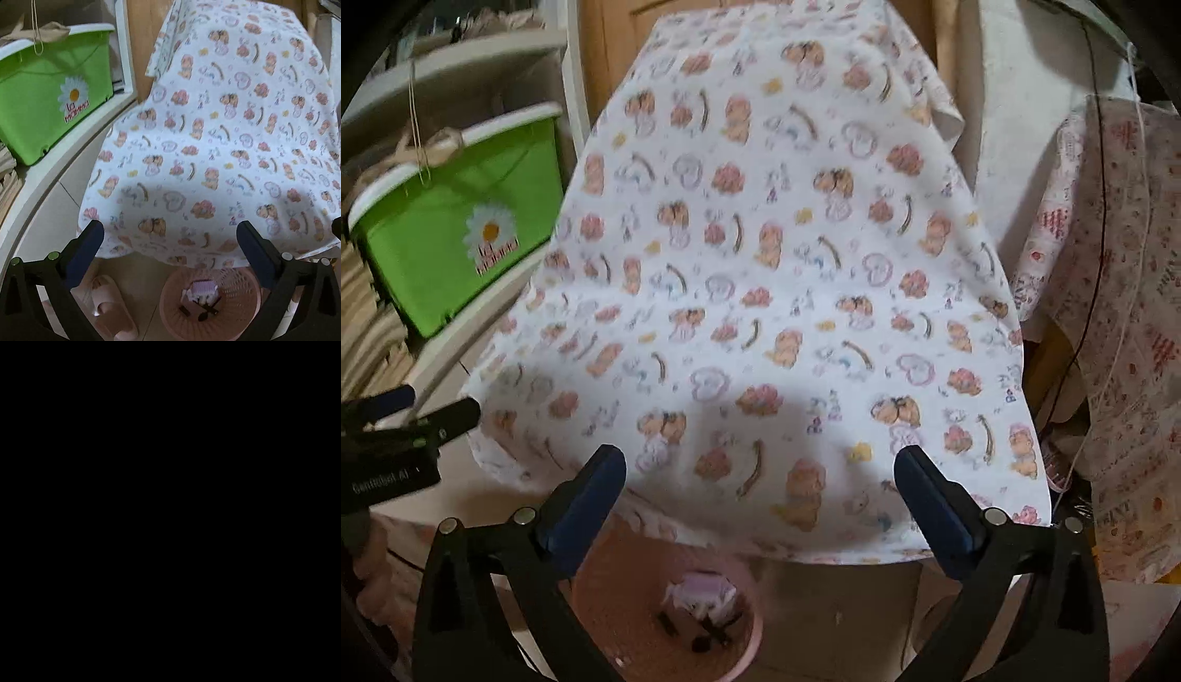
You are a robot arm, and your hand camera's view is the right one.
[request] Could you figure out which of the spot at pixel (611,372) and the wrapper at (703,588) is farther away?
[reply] the wrapper at (703,588)
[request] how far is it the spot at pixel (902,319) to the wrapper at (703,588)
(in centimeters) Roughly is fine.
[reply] 51 cm
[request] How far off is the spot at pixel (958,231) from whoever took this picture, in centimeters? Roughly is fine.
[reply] 24 cm
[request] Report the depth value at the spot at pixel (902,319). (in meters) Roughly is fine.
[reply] 0.29 m
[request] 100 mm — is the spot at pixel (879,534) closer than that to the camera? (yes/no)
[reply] no
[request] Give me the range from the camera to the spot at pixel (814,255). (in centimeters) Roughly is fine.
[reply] 31 cm
